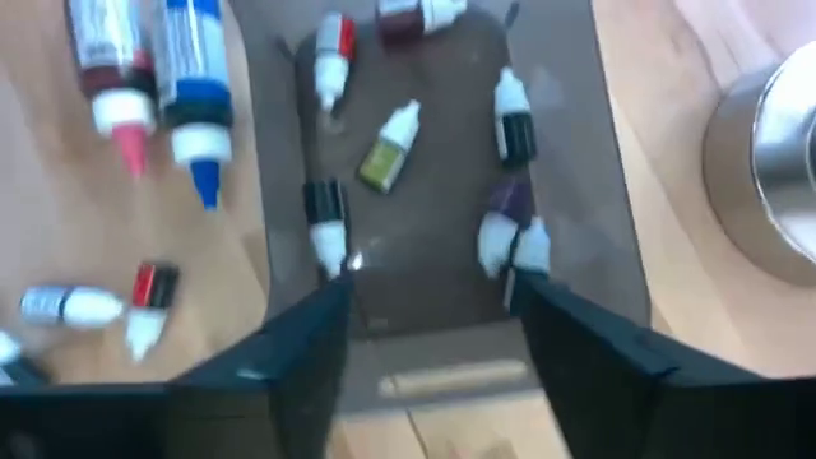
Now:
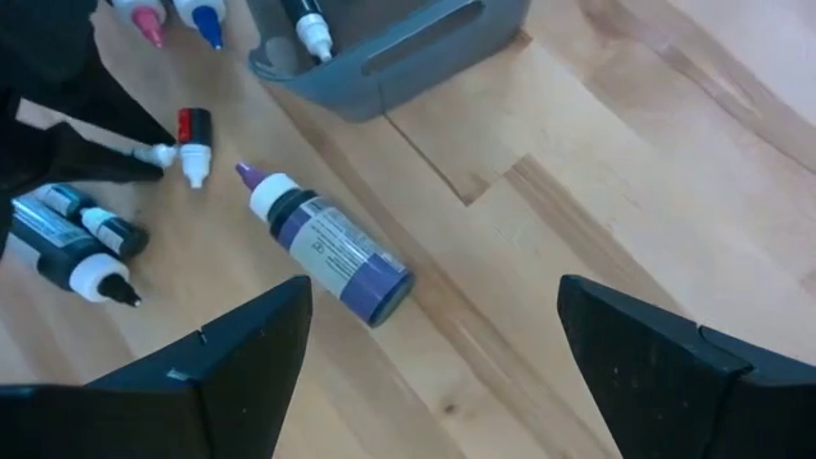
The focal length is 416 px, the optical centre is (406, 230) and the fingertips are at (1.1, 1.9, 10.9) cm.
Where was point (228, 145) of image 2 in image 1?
[191, 310]
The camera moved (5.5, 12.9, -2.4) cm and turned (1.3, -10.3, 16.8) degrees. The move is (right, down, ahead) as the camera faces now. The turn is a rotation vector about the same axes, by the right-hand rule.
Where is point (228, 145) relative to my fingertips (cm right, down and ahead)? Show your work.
Same point in image 1: (191, 310)
Lens distortion: small
With the camera's turn undone = (191, 310) rotated by (-1.3, 10.3, -16.8) degrees = (307, 359)
Parallax in y = 359 − 145 = 214 px
Pixels from centre = 359 − 230 = 129 px
Depth = (focal length × move down − pixels from centre × move ahead) / parallax = (416 × 12.9 − 129 × (-2.4)) / 214 = (5366.4 − (-309.6)) / 214 = 5676 / 214 = 26.5 cm
Right of the camera = (x − centre x) × depth / focal length = (228 − 406) × 26.5 / 416 = -11.3 cm
Down from the camera = (y − centre y) × depth / focal length = (145 − 230) × 26.5 / 416 = -5.4 cm
From the fingertips = (right, down, depth) − fingertips = (-11.3, -5.4, 26.5) − (1.1, 1.9, 10.9) = (-12.4, -7.3, 15.6) cm
Between the fingers? no
